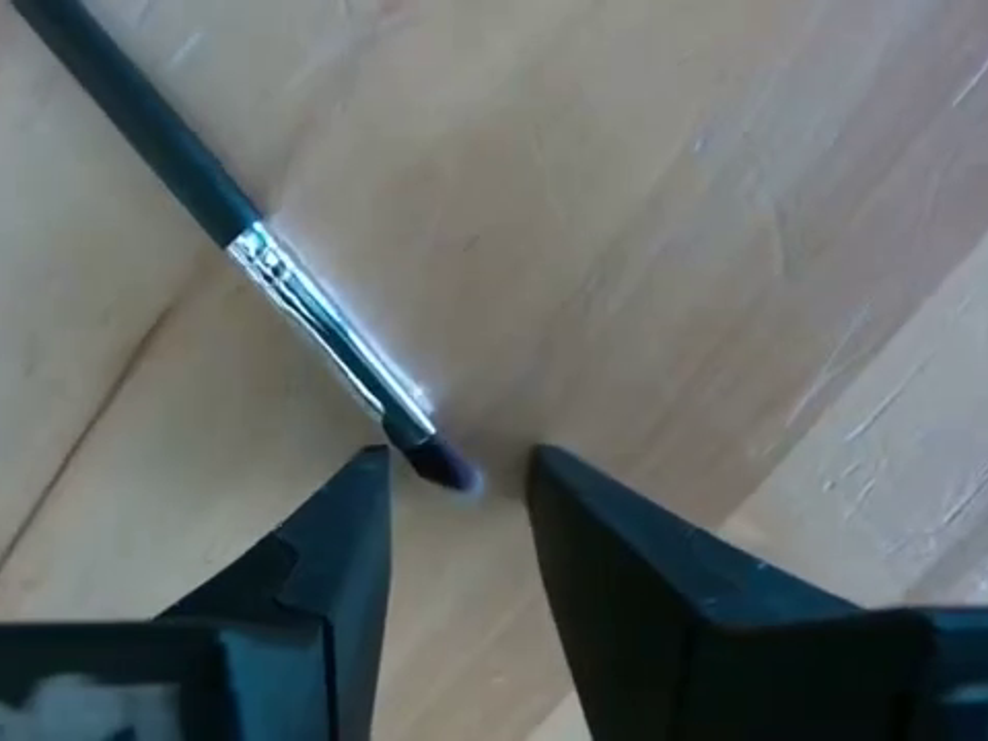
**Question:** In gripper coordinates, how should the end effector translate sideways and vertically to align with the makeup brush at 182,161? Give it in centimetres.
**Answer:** 4.5 cm left, 4.9 cm up

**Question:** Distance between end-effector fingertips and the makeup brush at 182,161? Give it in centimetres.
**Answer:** 6.7 cm

